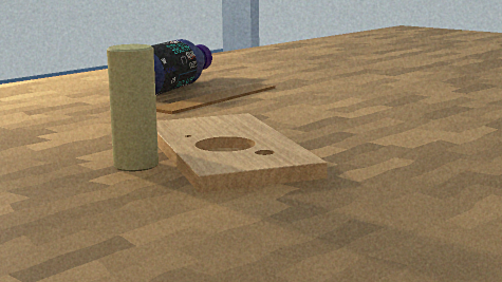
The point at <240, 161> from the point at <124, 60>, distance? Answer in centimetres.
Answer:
10.5
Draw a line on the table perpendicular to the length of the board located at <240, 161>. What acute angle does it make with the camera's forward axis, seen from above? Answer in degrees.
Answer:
72
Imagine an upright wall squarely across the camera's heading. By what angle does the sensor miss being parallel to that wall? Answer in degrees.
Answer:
14
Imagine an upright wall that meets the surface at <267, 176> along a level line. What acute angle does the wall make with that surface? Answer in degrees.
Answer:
0
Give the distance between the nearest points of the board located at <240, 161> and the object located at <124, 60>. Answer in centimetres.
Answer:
1.0
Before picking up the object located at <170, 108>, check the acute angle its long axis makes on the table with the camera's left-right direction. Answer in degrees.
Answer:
52
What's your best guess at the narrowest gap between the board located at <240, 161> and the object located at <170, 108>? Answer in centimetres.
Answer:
7.2
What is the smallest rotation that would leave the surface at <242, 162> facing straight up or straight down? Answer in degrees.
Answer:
0
